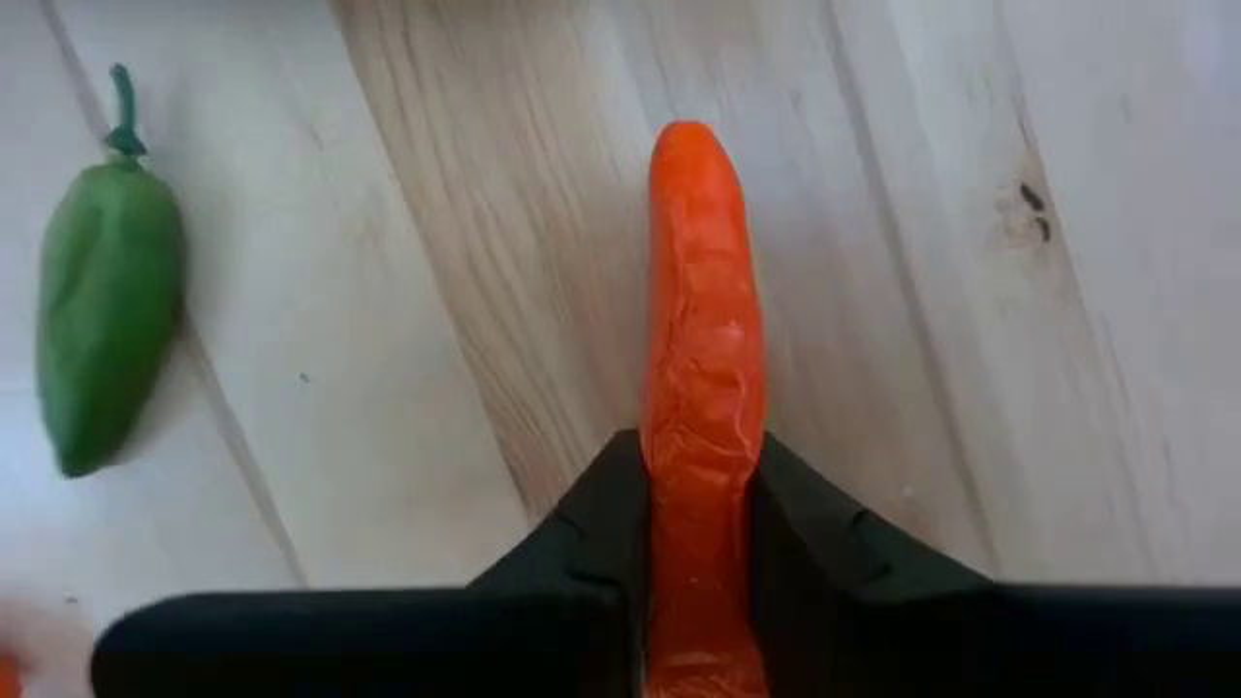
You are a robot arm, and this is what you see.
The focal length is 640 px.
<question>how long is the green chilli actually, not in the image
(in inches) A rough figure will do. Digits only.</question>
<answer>3</answer>
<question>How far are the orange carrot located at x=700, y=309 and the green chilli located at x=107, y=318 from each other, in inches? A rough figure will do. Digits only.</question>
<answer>4</answer>
